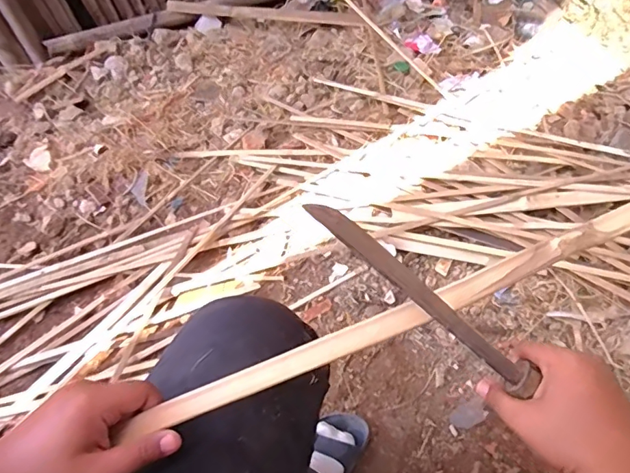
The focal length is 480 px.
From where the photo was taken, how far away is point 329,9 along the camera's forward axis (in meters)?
1.574

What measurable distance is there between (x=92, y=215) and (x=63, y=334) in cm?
31.5

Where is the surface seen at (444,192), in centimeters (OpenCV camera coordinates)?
(28.2, -9.4, 100.7)

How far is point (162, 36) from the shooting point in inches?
60.47

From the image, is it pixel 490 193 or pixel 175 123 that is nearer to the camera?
pixel 490 193

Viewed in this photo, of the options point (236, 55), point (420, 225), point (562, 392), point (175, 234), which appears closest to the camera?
point (562, 392)

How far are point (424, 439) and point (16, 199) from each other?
1.126 metres

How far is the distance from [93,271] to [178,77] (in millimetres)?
637

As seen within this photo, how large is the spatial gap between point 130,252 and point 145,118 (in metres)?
0.431

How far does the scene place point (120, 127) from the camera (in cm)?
133.6

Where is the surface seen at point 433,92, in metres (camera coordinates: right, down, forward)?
(0.322, -0.381, 1.267)

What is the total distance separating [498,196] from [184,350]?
72.7 cm

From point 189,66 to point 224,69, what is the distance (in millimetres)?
103

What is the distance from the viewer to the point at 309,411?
20.40 inches

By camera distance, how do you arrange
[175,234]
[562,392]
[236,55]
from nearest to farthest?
[562,392], [175,234], [236,55]

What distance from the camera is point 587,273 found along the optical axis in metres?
0.843

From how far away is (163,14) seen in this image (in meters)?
1.547

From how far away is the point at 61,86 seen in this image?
1.448 m

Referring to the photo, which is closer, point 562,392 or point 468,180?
point 562,392

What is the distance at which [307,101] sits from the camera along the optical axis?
4.367 feet

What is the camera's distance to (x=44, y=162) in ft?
4.354

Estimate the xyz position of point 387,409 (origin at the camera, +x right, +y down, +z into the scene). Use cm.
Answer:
(13.4, 31.3, 83.8)

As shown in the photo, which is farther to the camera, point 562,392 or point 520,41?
point 520,41
